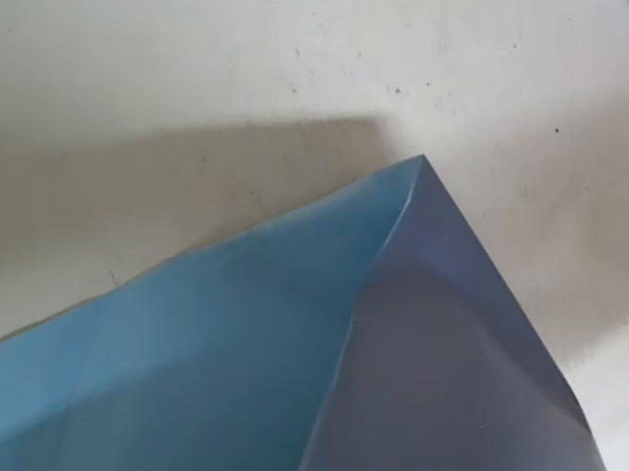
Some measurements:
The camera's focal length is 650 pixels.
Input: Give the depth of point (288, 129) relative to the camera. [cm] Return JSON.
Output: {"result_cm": 20.5}
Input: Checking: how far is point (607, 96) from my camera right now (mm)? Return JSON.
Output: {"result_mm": 275}
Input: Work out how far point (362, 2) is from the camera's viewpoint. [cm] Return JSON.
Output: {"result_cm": 21.9}
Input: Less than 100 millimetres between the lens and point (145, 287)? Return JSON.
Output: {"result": false}
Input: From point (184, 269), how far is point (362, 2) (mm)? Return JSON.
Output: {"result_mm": 97}
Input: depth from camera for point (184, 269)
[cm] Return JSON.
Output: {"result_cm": 19.0}
